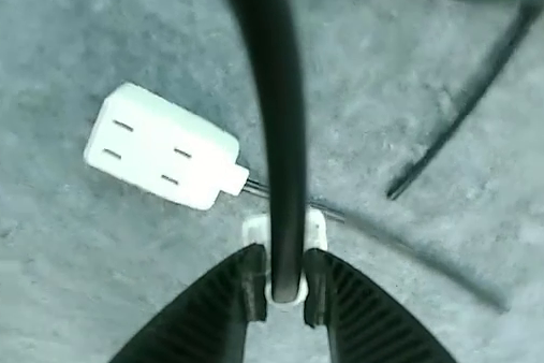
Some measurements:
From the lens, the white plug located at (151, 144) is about seventeen centimetres away.
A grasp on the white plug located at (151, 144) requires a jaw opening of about three centimetres.
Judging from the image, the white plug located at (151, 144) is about six centimetres long.
